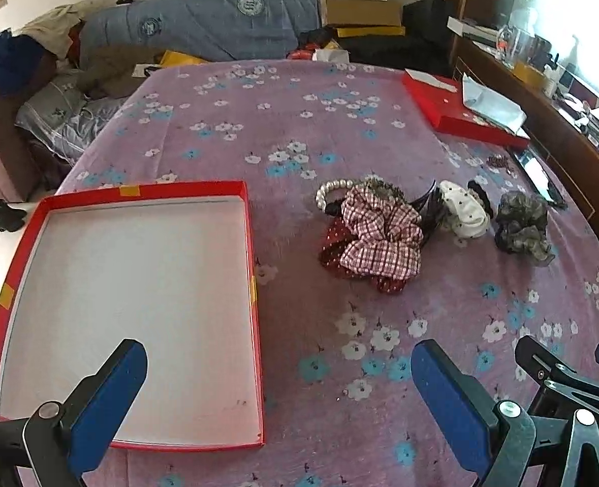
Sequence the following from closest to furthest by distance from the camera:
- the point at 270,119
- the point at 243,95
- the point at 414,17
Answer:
the point at 270,119 < the point at 243,95 < the point at 414,17

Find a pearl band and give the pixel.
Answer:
(334, 190)

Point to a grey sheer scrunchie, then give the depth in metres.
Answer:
(524, 227), 0.315 metres

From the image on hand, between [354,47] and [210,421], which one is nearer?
[210,421]

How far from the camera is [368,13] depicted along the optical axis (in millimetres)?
1067

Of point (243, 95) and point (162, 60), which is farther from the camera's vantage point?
point (162, 60)

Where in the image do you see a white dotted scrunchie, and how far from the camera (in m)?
(466, 214), 0.317 m

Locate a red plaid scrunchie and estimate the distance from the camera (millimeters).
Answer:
(379, 237), 269 millimeters

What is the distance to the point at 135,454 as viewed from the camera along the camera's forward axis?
175mm

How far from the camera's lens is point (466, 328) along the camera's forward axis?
0.272m

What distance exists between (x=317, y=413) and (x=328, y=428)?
1.6 centimetres

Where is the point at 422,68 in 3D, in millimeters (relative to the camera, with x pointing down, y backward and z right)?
(-807, -1207, 582)

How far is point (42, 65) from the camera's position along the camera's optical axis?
1.106 m

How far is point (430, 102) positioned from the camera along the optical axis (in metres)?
0.521

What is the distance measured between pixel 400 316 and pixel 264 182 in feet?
0.734

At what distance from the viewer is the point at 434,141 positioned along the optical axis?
481 mm

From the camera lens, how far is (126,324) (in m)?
0.239

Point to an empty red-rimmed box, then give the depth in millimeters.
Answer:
(247, 237), 292 millimeters

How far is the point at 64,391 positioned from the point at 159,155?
33.4cm

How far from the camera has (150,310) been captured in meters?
0.251

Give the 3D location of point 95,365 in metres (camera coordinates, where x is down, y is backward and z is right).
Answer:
(0.104, -0.209, -0.172)

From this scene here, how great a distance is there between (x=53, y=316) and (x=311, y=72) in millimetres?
661

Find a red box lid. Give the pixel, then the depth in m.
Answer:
(450, 113), 0.497 m
